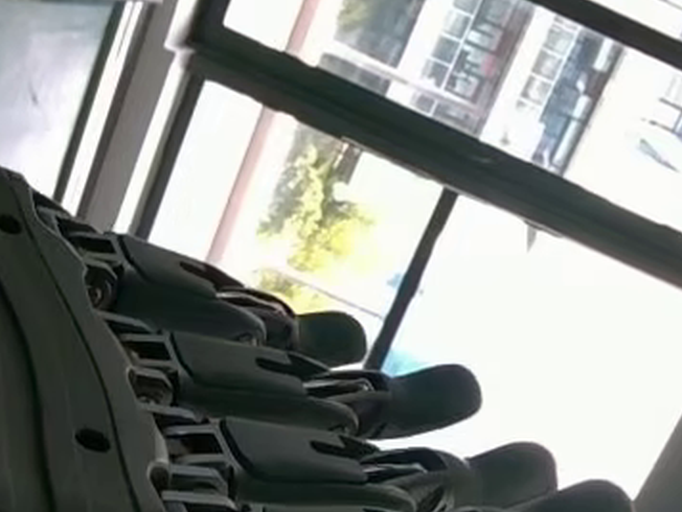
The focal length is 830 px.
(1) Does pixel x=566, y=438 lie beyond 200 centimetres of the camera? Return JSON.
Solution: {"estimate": true}
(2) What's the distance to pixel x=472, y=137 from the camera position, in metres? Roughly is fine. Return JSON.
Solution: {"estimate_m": 2.94}
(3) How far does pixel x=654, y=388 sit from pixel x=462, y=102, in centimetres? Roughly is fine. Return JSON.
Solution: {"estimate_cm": 127}
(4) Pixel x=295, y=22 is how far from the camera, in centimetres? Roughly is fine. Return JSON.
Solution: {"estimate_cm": 303}
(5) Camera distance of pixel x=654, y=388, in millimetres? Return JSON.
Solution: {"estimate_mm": 2957}
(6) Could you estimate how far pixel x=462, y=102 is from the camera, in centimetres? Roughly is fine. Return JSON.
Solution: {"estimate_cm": 295}
